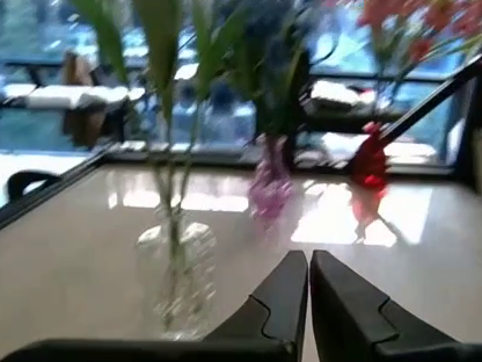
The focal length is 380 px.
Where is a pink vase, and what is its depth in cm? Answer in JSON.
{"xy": [269, 193], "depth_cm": 56.7}
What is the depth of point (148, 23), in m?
0.243
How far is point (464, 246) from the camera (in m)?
0.497
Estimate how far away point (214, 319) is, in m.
0.342
